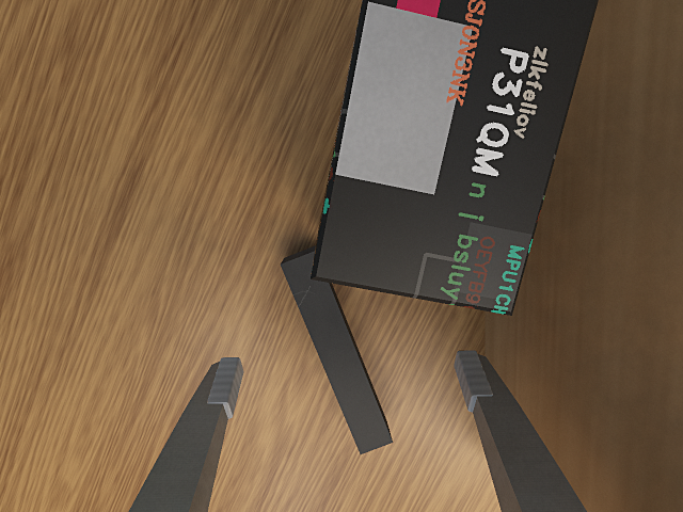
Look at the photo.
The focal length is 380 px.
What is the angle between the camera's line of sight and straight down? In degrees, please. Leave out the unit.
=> 10
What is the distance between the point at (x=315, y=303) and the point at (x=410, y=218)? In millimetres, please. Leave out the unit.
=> 85
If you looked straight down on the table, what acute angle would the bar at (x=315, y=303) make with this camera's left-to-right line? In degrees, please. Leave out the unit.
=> 69
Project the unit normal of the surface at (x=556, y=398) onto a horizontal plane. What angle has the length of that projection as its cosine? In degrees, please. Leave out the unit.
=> 0
